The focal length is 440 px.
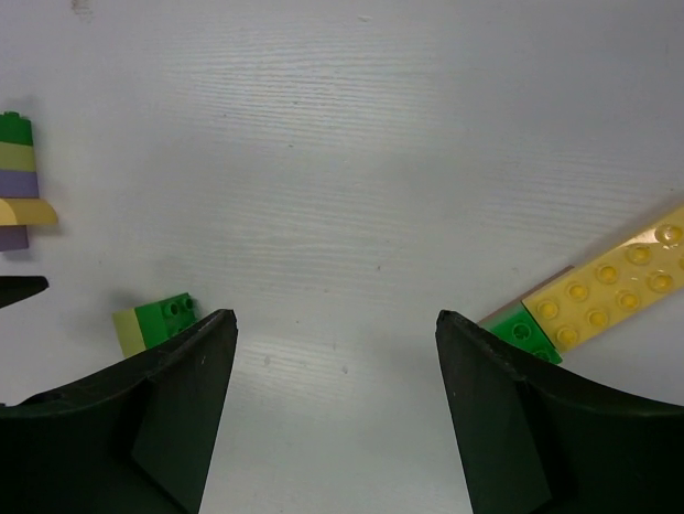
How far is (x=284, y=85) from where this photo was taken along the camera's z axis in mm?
259

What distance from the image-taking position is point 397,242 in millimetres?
251

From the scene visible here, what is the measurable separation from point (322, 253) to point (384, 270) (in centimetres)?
4.0

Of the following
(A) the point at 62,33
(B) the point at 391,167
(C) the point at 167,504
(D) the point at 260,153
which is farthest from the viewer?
(A) the point at 62,33

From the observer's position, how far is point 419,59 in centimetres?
23.7

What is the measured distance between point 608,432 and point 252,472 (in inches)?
11.27

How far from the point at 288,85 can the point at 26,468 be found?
0.242 m

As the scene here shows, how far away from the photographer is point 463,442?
12.0 cm

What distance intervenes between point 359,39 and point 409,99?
1.78 inches

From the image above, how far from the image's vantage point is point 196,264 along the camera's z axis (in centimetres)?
28.8

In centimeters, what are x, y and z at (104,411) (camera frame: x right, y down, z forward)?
(-3.8, 2.5, 6.8)

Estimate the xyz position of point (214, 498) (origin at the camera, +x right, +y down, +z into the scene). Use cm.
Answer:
(-9.1, 17.2, 30.5)

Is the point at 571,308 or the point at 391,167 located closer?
the point at 571,308

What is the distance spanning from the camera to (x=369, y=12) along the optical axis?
241 mm

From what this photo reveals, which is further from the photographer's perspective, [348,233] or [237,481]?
[237,481]

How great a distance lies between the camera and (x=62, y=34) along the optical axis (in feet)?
0.974

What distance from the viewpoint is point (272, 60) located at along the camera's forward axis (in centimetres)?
25.9

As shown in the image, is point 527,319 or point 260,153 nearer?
point 527,319

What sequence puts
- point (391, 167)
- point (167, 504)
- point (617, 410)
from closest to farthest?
point (617, 410), point (167, 504), point (391, 167)

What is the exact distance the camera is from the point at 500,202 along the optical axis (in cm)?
23.4

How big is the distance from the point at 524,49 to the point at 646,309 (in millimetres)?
146

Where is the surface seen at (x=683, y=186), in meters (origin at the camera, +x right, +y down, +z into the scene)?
(0.166, -0.034, 0.211)

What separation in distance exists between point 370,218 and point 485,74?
98 millimetres
